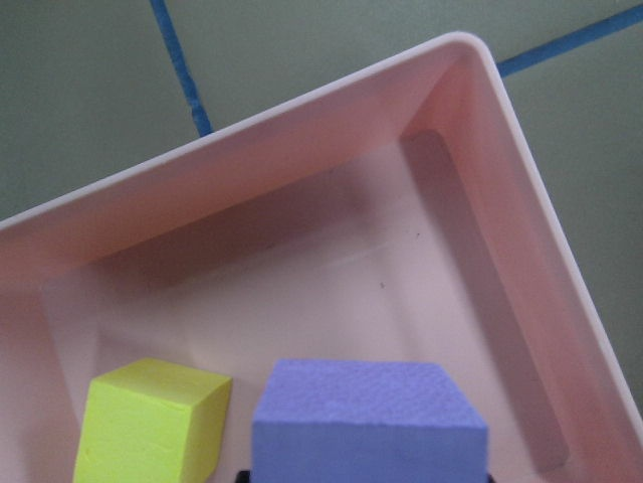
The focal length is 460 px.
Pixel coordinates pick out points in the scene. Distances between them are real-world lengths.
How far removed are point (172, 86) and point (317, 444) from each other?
0.30 m

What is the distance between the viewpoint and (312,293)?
0.31m

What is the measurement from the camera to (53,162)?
1.126 feet

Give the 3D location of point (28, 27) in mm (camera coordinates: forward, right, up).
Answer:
(353, -225, 162)

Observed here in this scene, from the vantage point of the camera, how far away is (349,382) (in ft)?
0.40

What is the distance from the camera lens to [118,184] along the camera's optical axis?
0.23m

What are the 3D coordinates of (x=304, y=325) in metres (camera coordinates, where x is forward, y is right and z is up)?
(0.306, -0.012, -0.056)

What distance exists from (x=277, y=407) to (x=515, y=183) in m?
0.16

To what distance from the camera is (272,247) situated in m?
0.31

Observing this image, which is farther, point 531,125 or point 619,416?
point 531,125

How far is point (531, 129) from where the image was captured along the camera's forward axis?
29.2 cm

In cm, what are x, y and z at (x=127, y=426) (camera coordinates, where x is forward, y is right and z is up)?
(25.6, -10.8, -10.3)

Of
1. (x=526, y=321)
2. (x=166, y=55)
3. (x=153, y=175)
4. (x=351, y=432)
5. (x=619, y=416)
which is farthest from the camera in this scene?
(x=166, y=55)

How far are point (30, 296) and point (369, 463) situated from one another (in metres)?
0.32

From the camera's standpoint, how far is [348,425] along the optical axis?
0.315ft

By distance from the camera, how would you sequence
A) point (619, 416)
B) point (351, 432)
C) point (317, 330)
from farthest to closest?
point (317, 330) → point (619, 416) → point (351, 432)

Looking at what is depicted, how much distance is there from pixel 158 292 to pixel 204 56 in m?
0.17

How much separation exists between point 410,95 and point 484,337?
15.4 cm

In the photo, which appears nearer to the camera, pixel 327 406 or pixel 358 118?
pixel 327 406

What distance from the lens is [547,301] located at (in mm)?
227

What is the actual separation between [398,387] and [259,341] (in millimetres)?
204

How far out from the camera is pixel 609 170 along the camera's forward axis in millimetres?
284

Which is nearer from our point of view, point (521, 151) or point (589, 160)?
point (521, 151)
